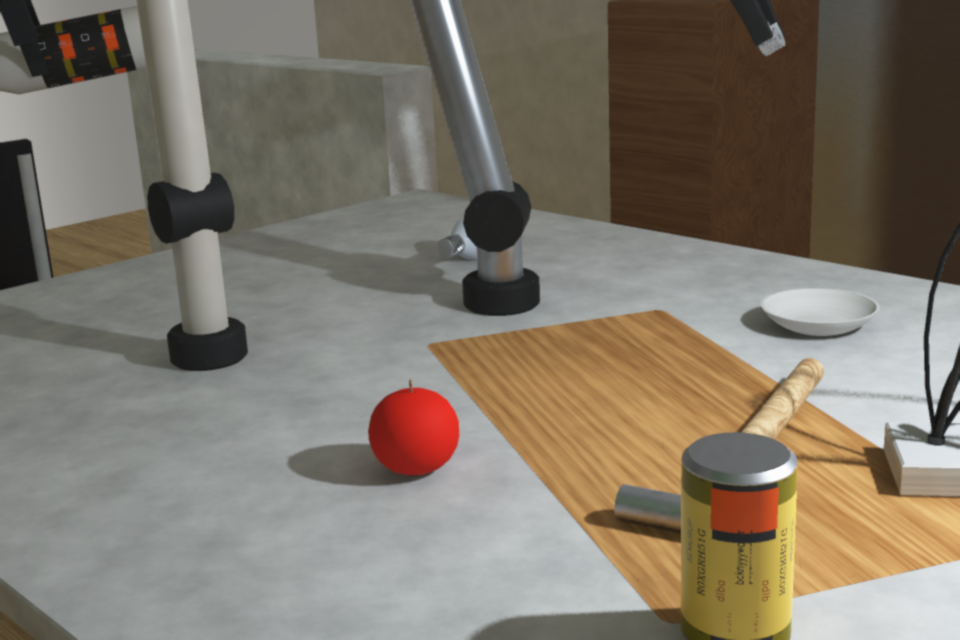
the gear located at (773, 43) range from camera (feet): 4.1
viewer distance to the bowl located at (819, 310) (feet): 4.3
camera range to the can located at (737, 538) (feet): 2.3
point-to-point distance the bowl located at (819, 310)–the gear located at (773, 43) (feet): 0.9
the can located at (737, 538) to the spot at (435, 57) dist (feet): 2.5
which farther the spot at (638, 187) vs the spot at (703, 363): spot at (638, 187)
